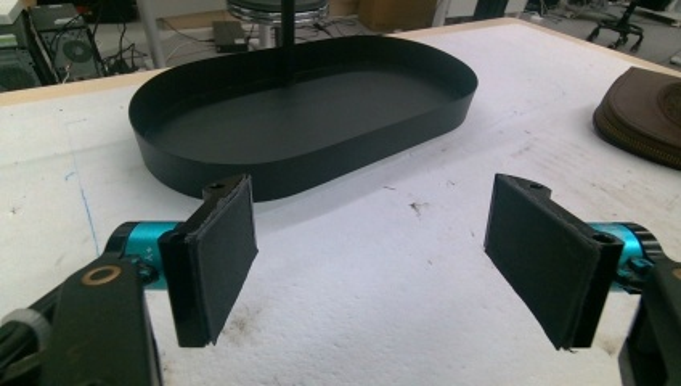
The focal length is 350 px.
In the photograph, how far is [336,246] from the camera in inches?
7.60

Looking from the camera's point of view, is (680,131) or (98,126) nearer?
(98,126)

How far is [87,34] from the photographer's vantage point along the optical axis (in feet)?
4.08

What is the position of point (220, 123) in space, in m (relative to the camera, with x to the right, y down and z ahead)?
(-0.094, -0.055, 0.276)

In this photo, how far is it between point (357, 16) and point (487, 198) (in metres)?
2.93

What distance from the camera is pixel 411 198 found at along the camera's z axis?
23.2cm

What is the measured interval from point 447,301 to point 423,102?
0.715 feet

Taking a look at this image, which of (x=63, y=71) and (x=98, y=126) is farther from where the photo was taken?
(x=63, y=71)

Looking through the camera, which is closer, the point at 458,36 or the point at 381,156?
the point at 381,156

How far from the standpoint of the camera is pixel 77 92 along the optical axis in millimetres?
308

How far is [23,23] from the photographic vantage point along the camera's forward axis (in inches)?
44.84

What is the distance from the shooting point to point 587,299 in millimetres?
70

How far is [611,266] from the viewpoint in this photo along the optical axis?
0.07 metres

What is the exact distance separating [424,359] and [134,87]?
334mm

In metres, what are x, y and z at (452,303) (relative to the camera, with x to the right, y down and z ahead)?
(0.056, 0.055, 0.172)

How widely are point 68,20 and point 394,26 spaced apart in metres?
2.05

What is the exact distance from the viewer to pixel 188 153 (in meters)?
0.24

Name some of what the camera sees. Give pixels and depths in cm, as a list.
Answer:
- pouch (643, 113): 31.1 cm
